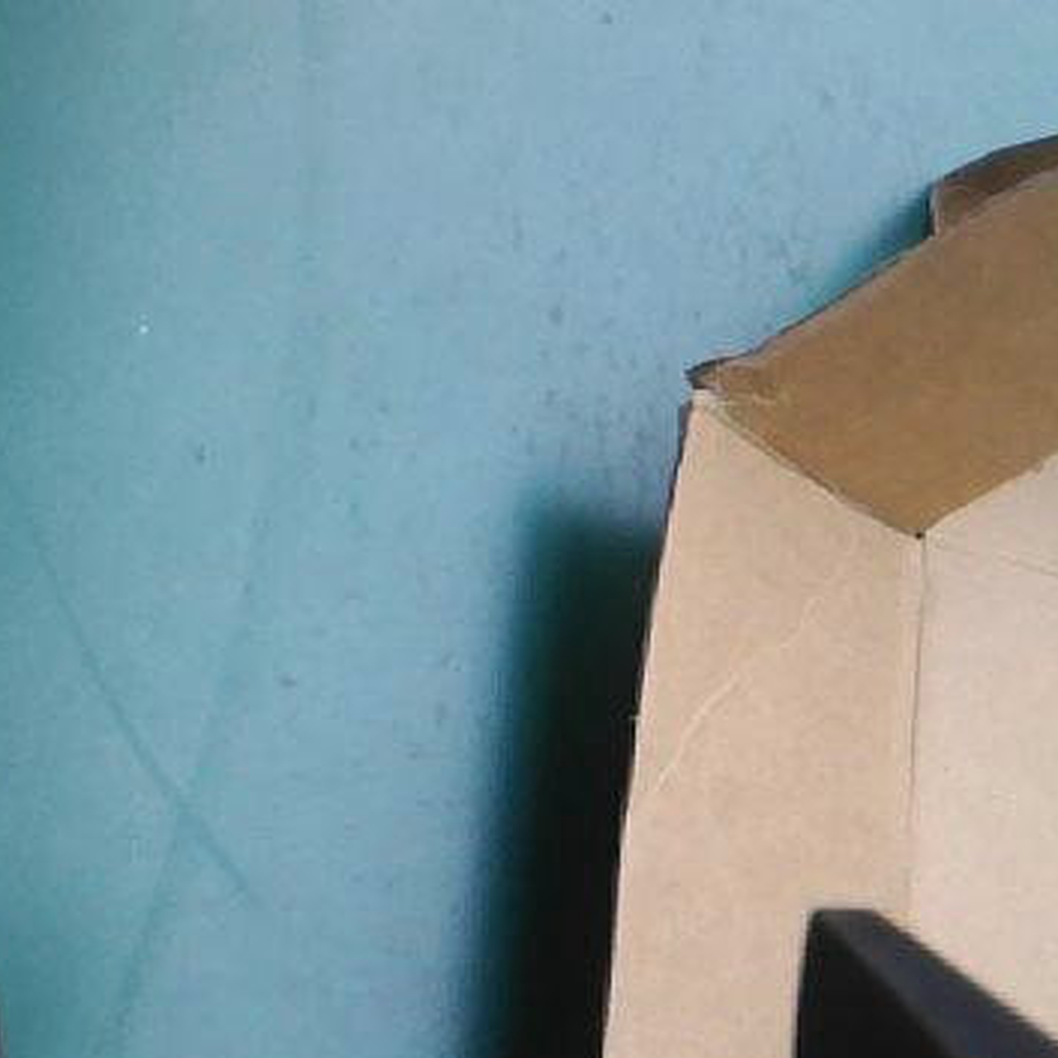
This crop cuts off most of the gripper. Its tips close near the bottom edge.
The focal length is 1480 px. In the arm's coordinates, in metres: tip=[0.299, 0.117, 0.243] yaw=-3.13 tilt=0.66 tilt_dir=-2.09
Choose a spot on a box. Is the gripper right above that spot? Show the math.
Box: pixel (1002, 636)
Spot straight below the gripper: (52, 991)
Gap right in the picture ~ 0.234 m
Gap up in the picture ~ 0.079 m
Picture right, in the arm's axes = (cos(yaw), sin(yaw)) = (cos(-3.13), sin(-3.13)) = (-1.000, -0.012)
Picture up, in the arm's axes = (-sin(yaw), cos(yaw)) = (0.012, -1.000)
Move = gap right * picture right + gap up * picture up = 0.234 * (-1.000, -0.012) + 0.079 * (0.012, -1.000) = (-0.233, -0.082) m
New position = tip + move = (0.299, 0.117) + (-0.233, -0.082) = (0.066, 0.035) m
Length of the move = sqrt((-0.233)**2 + (-0.082)**2) = 0.247 m
Lined up (within 0.02 m)? 0.247 >= 0.02, so no
